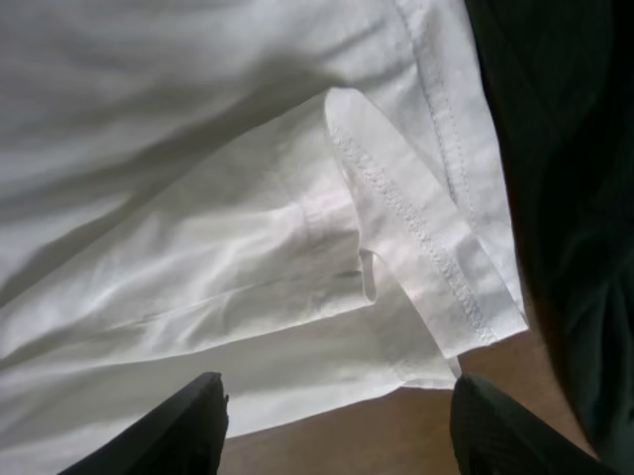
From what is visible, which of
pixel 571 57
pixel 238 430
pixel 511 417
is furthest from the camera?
pixel 238 430

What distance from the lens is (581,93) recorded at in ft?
0.45

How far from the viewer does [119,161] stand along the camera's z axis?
18.2 cm

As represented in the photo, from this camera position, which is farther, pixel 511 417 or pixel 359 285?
pixel 359 285

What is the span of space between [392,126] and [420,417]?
15.1cm

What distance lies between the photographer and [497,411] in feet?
0.23

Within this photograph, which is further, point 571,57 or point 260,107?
point 260,107

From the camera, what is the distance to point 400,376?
8.22 inches

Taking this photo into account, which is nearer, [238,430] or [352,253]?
[352,253]

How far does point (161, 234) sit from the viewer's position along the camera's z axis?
194 millimetres

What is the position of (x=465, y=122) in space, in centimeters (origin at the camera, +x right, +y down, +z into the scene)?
(5.4, -4.2, 15.1)

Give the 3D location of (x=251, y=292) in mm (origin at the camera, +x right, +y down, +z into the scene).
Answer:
(-29, 25, 198)

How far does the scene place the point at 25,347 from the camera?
0.24m

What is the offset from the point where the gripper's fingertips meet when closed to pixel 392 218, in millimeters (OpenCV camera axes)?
(26, -42, 78)

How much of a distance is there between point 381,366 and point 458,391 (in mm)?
122

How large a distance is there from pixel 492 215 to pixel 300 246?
0.08 metres

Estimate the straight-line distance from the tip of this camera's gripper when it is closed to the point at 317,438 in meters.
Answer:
0.16

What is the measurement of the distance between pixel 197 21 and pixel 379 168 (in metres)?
0.08

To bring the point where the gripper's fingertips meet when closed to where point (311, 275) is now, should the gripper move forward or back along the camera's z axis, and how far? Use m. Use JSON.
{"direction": "forward", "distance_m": 0.088}

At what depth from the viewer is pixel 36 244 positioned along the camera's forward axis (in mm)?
208

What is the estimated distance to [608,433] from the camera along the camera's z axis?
0.20 metres

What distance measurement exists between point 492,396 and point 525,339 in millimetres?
130

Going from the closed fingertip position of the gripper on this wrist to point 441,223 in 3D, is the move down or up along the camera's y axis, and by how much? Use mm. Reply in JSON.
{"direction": "up", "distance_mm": 40}

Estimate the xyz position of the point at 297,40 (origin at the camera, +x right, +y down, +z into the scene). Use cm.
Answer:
(-0.6, -6.9, 15.1)

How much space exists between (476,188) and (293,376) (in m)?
0.13

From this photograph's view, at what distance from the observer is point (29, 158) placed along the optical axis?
0.617 feet

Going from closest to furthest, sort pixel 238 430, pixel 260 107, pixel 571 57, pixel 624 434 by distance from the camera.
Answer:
pixel 571 57, pixel 260 107, pixel 624 434, pixel 238 430
